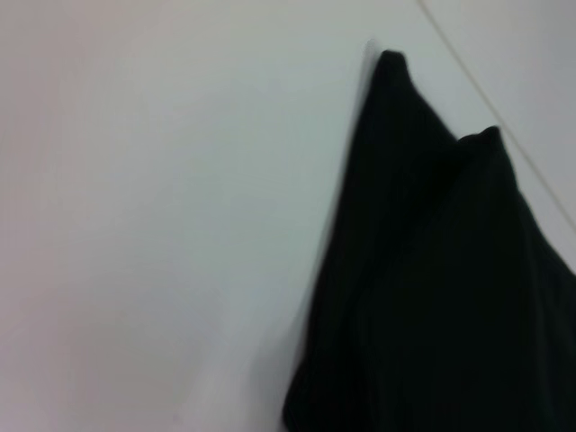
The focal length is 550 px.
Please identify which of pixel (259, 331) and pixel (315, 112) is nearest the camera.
pixel (259, 331)
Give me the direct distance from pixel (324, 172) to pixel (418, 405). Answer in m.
0.106
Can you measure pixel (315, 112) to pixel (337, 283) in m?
0.073
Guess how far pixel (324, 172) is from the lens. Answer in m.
0.229
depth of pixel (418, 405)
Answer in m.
0.232
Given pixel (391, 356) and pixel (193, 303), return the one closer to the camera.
pixel (193, 303)
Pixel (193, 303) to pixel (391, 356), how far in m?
0.094
